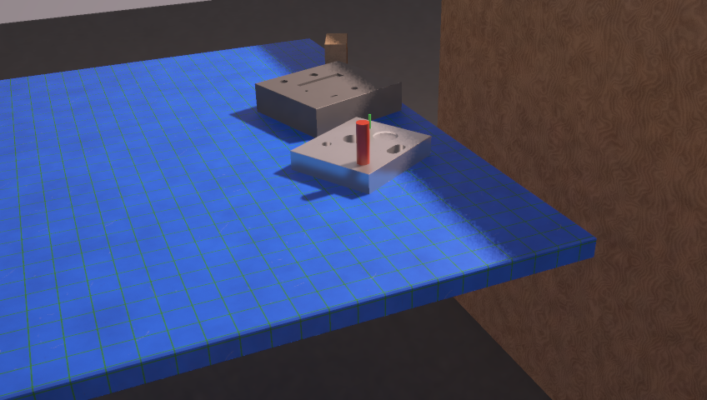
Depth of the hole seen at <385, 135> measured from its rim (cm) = 0.3
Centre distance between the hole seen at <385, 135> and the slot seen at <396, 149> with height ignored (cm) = 5.0
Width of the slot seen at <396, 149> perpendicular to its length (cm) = 1.8
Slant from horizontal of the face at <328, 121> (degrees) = 90
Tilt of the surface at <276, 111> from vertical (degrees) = 0
